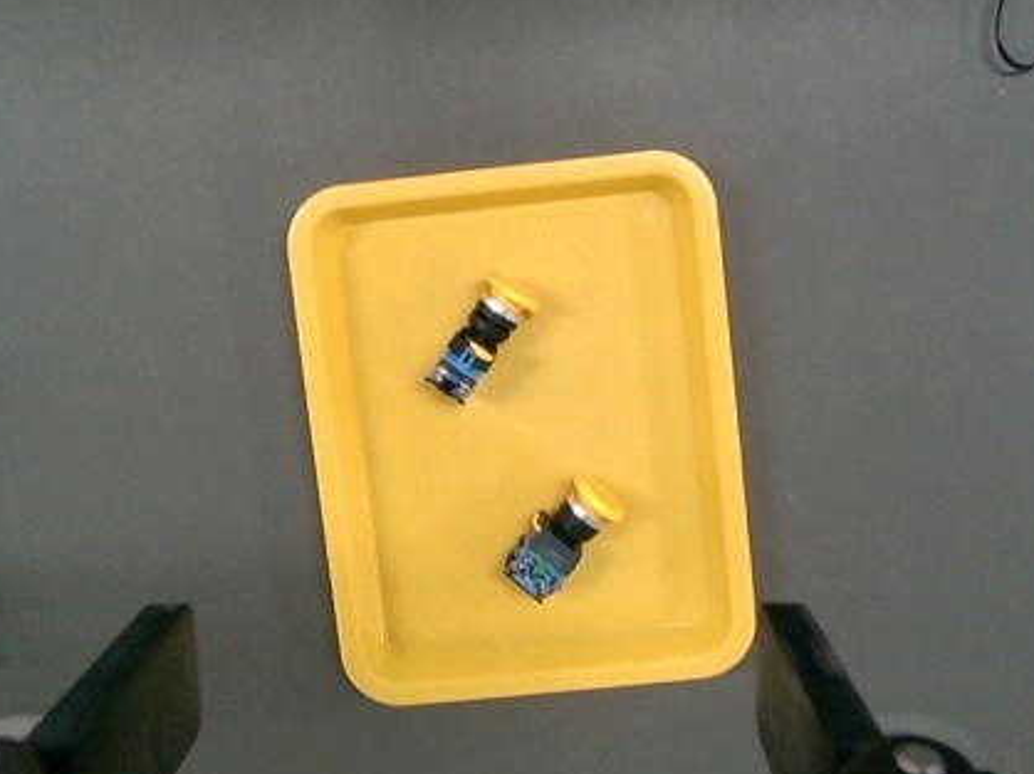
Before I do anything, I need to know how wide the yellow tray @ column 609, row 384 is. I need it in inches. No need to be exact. 10 inches.
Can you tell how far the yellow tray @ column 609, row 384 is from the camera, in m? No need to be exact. 0.62 metres.
